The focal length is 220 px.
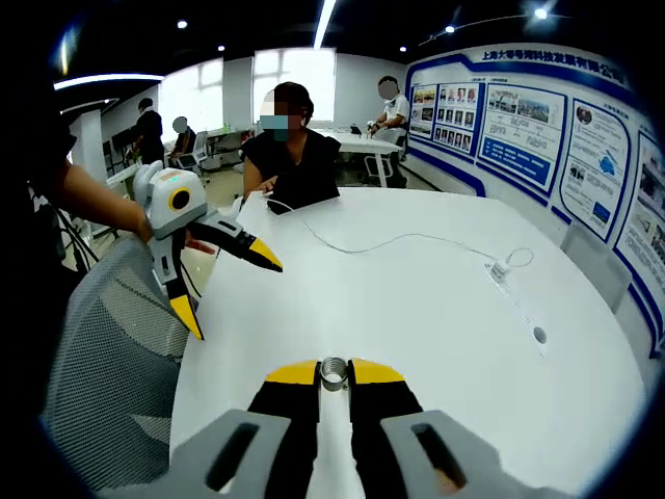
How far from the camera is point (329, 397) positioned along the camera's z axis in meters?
0.212

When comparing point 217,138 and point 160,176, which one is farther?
point 217,138

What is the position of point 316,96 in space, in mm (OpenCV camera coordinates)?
(-395, -3201, 3469)

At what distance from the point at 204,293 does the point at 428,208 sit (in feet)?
2.171

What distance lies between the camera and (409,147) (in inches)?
153.63

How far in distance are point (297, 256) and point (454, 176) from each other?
125.95 inches

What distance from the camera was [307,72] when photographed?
313.6cm

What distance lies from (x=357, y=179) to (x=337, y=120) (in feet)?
7.560

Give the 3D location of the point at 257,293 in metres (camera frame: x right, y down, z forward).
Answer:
(-0.128, 0.058, 0.336)

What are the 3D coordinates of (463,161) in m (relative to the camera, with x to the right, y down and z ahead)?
(1.768, -1.335, 2.456)

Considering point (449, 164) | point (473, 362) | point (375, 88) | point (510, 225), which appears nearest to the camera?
point (473, 362)

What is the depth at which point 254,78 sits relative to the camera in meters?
3.035

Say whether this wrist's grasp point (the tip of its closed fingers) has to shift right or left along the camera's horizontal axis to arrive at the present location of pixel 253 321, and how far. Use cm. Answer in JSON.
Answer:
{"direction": "left", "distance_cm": 12.4}

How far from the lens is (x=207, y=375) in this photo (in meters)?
0.212

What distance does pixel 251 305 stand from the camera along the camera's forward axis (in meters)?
0.316

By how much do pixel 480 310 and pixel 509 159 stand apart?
241.1cm

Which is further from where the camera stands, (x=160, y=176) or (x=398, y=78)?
(x=398, y=78)

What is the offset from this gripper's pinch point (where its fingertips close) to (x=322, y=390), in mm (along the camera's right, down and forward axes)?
(-20, 90, 93)

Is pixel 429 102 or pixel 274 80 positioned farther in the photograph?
pixel 274 80

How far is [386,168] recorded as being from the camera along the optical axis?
91.82 inches

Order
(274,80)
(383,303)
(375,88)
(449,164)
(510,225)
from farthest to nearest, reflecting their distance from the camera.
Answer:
(375,88) > (274,80) > (449,164) > (510,225) > (383,303)

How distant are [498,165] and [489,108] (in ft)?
2.439

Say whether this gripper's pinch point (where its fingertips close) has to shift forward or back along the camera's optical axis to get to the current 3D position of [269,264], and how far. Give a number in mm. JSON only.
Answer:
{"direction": "forward", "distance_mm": 125}

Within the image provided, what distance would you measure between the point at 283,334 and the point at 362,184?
233.1cm

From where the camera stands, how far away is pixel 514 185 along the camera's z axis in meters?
1.677

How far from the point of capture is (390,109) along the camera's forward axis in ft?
7.337

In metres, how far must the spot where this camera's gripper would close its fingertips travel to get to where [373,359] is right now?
0.151
